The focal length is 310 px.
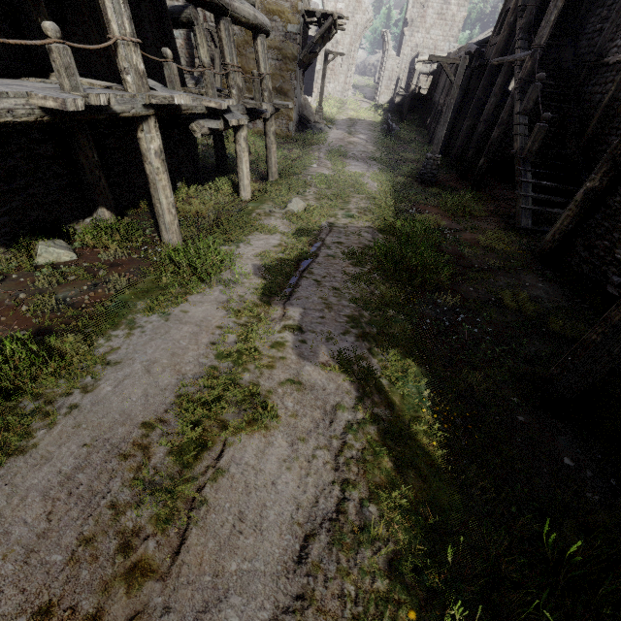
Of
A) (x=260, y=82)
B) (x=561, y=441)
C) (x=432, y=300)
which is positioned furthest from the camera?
(x=260, y=82)

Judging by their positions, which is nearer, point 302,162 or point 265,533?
point 265,533

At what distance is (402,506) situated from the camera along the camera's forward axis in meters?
2.89

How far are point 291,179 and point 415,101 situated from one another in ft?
109

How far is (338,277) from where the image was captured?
20.9 ft

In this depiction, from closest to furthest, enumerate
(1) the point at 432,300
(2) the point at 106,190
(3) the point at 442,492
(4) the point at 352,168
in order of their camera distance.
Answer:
(3) the point at 442,492 → (1) the point at 432,300 → (2) the point at 106,190 → (4) the point at 352,168

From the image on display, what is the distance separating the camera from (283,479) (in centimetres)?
291

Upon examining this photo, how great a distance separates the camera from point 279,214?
9070mm

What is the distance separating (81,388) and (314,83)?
3974 cm

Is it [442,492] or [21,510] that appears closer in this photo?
[21,510]

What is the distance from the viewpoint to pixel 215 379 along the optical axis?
146 inches

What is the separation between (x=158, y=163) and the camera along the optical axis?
6.20m

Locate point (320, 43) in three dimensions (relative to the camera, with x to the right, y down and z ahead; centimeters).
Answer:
(63, -1649, 1916)

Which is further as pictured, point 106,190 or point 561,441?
point 106,190

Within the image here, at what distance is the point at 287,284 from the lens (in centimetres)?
599

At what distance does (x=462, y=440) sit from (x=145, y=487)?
11.2 feet

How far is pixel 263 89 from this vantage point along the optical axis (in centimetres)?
1077

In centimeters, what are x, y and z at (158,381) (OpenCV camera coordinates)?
(-180, 84, 367)

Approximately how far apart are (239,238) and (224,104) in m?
3.25

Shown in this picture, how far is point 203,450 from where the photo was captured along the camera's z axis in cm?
309

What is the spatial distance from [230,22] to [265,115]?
2.20 meters

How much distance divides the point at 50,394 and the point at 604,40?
61.5 ft

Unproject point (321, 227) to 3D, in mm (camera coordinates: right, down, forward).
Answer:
(312, -2317, 8672)
